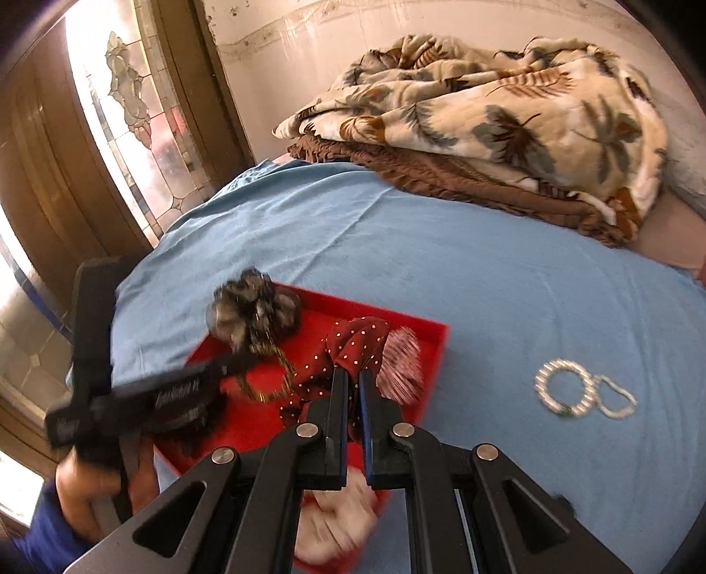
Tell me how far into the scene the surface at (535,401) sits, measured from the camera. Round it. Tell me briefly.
About 20 cm.
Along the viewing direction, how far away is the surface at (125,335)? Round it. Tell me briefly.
Approximately 34 cm.
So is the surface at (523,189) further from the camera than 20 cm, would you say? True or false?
true
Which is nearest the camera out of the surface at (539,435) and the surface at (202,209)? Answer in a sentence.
The closer one is the surface at (539,435).
